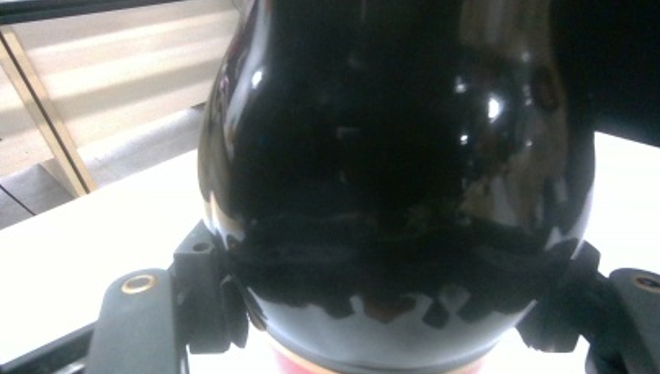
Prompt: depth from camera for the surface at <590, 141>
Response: Around 0.06 m

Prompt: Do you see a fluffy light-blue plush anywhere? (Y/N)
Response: N

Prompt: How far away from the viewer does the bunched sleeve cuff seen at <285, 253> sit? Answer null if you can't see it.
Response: null

